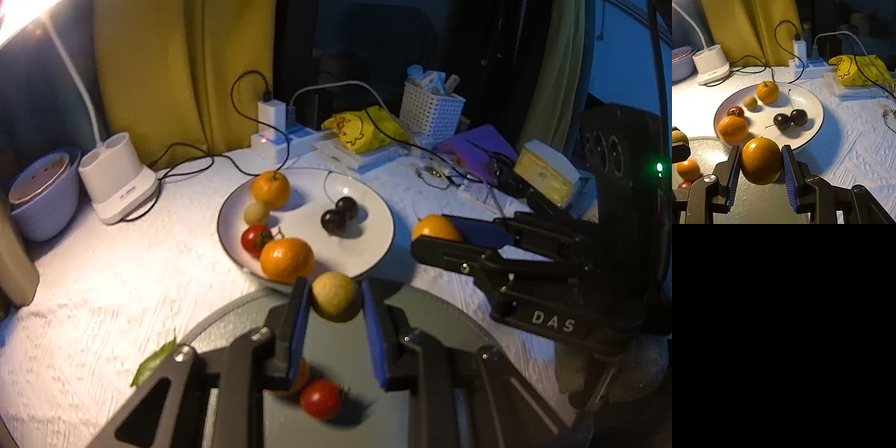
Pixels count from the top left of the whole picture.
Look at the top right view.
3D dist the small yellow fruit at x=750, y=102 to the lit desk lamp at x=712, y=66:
0.220 metres
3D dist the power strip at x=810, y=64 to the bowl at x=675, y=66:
0.367 metres
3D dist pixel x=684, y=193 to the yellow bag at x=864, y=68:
0.327 metres
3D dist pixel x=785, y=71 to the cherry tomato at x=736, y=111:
0.213 metres
